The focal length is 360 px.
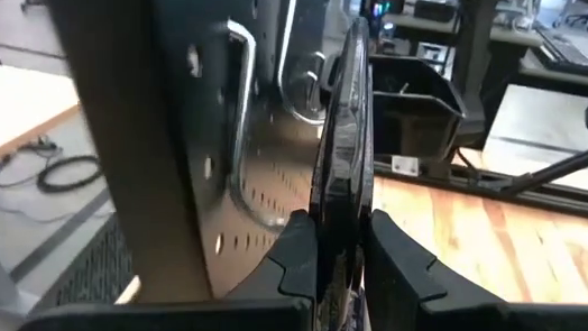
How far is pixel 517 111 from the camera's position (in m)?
2.828

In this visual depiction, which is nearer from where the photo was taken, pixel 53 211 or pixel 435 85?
pixel 435 85

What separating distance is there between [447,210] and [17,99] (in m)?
1.167

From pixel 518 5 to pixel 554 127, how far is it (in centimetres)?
203.2

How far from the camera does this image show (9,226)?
1981 mm

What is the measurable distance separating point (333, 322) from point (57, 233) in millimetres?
2257

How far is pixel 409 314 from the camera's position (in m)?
0.062

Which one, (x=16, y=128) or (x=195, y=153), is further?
(x=16, y=128)

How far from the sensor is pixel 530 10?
1.077 meters

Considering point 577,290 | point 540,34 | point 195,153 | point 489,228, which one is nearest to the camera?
point 195,153

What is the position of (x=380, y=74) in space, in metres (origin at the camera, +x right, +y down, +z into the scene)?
(0.078, -0.082, 0.323)

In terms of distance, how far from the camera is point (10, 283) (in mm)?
1492

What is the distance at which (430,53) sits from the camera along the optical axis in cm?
107.7

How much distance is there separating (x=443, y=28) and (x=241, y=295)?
1.157m

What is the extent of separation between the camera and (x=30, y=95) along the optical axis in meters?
1.086

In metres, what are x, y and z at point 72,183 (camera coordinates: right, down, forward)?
(-1.369, 0.111, 2.311)

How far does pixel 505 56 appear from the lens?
1.065 meters
